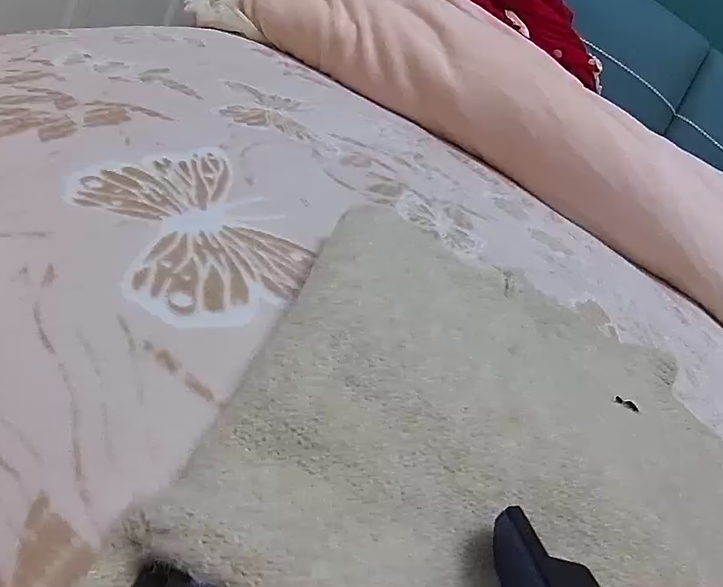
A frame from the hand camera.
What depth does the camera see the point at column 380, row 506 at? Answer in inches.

4.4 inches.

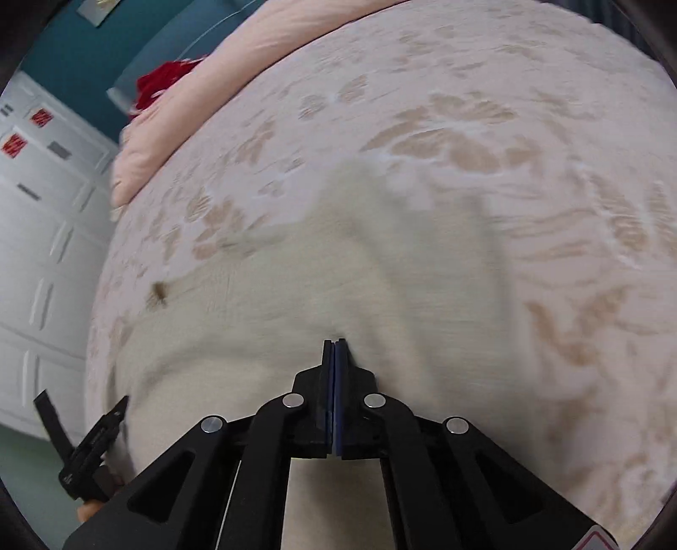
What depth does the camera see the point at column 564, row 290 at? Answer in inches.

4.1 inches.

